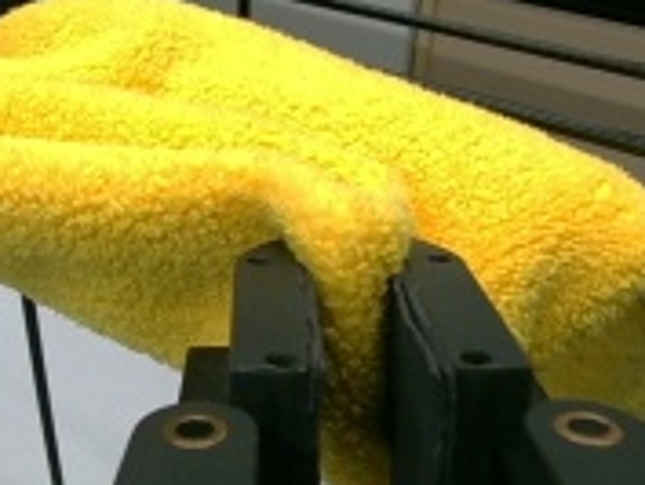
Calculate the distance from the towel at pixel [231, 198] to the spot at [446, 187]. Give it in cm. 3.2 centimeters
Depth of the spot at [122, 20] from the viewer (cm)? 15.1 centimeters
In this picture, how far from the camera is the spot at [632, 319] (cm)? 10.7 centimeters
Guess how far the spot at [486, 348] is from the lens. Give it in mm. 76 millimeters
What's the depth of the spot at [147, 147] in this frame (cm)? 11.5 centimeters
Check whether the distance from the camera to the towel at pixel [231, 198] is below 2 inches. no
